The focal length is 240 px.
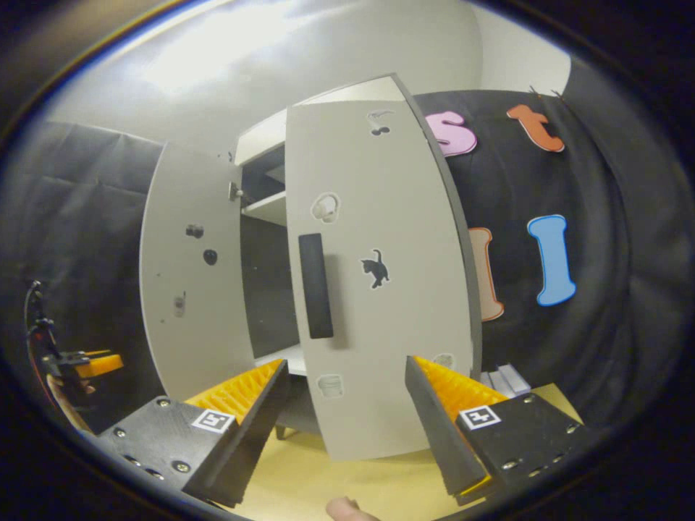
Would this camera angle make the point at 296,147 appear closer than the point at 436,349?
No

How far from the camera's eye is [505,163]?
56.1cm

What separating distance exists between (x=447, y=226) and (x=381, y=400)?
280 millimetres

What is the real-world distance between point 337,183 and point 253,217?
39.0 cm

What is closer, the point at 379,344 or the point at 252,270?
the point at 379,344

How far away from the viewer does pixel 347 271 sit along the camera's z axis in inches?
11.39

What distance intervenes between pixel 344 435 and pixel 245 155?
77.3cm

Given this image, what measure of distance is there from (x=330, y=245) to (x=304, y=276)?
5.5 centimetres

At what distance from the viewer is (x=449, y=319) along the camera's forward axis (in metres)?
0.27

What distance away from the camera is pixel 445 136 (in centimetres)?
64.3

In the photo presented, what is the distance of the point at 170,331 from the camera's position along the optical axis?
317 millimetres

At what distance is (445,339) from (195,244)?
0.49 metres

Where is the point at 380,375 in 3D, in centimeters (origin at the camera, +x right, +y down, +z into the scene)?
(4.4, 17.0, 26.8)

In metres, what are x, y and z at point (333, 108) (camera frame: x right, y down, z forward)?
(-0.024, -0.299, 0.322)

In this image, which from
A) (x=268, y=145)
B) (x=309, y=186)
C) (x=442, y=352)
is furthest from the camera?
(x=268, y=145)

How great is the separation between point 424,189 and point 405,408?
34.6cm

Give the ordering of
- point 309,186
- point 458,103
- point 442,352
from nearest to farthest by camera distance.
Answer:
point 442,352 < point 309,186 < point 458,103

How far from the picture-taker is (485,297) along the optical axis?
59.7 cm

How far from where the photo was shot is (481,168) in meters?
0.60

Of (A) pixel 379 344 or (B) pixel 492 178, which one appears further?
(B) pixel 492 178

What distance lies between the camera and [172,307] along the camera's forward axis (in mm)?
336

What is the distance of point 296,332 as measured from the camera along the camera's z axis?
0.69 meters

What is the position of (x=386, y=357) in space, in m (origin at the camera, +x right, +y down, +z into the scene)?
(0.050, 0.141, 0.270)
